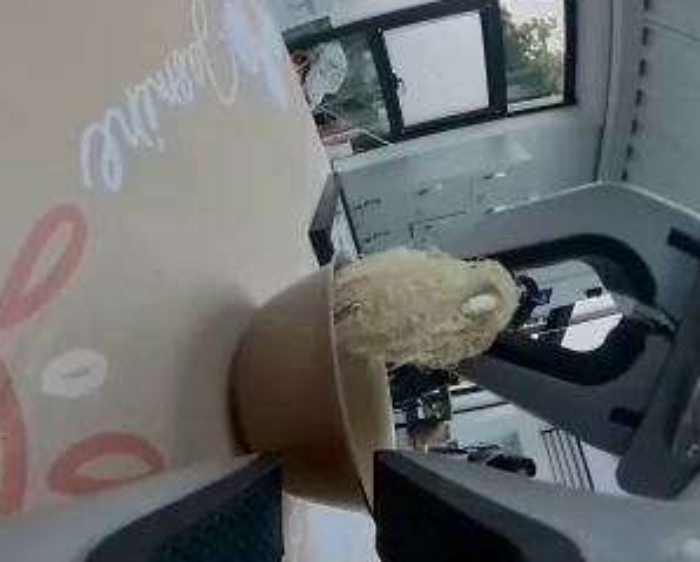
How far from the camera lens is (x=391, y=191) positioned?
2381 mm

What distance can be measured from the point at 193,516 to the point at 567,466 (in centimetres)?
619.0

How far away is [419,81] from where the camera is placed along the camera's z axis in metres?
2.509

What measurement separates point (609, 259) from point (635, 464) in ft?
0.268

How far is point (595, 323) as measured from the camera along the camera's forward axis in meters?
4.227

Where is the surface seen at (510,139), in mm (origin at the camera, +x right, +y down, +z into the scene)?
(1219, -1057, 2463)

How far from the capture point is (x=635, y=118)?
229.9cm

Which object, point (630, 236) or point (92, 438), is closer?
point (92, 438)

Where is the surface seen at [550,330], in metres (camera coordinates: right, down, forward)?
(2.684, 0.659, 4.409)

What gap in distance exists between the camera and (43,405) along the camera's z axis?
0.058 m

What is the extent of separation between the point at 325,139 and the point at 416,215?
0.908 metres

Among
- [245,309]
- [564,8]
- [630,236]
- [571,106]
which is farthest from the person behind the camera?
[571,106]

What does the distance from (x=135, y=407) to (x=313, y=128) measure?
0.437 m

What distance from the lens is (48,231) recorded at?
0.219 feet

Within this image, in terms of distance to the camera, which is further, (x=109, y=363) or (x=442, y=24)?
(x=442, y=24)

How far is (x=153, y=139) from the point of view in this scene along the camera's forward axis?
114 mm

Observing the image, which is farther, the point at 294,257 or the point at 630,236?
the point at 294,257

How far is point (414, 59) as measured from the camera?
239.0 centimetres

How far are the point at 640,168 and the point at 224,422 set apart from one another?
139.38 inches

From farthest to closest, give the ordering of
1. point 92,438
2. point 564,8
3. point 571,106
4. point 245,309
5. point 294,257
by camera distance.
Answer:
point 571,106, point 564,8, point 294,257, point 245,309, point 92,438

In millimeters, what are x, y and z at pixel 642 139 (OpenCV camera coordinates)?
(2354, -1117, 2303)

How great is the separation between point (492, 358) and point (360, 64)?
2788mm

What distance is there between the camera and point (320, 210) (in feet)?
1.162
